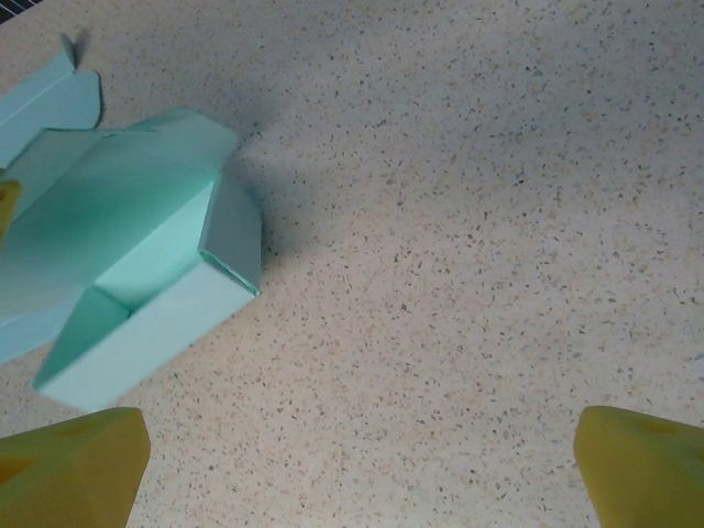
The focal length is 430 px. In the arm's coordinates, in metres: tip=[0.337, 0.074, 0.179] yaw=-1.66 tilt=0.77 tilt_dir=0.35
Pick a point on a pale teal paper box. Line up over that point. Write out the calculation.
Pale teal paper box: at (133, 224)
Going straight down, the gripper lands at: (473, 389)
Error right in the image: about -0.218 m
Error up in the image: about 0.111 m
Image right, in the arm's axes = (cos(yaw), sin(yaw)) = (cos(-1.66), sin(-1.66)) = (-0.089, -0.996)
Image up, in the arm's axes = (-sin(yaw), cos(yaw)) = (0.996, -0.089)
Move = error right * image right + error up * image up = -0.218 * (-0.089, -0.996) + 0.111 * (0.996, -0.089) = (0.130, 0.207) m
New position = tip + move = (0.337, 0.074) + (0.130, 0.207) = (0.467, 0.281) m
Length of the move = sqrt(0.130^2 + 0.207^2) = 0.244 m
Lined up to begin with (within 0.02 m)? 0.244 >= 0.02, so no
